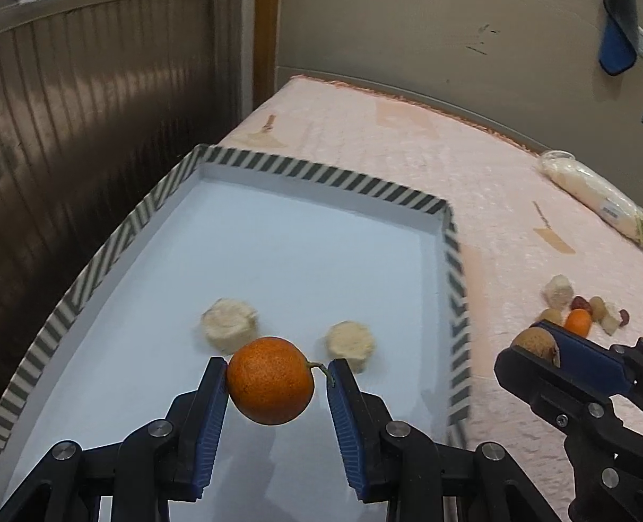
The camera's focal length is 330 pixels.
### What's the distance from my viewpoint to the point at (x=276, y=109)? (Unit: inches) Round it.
17 in.

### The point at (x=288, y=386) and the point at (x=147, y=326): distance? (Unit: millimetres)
120 mm.

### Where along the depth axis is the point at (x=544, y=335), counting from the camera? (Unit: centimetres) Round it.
12 cm.

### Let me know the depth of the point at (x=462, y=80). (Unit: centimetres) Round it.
65 cm.

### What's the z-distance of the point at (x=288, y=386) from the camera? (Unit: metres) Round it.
0.10 m.

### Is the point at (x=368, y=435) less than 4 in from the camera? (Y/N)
Y.

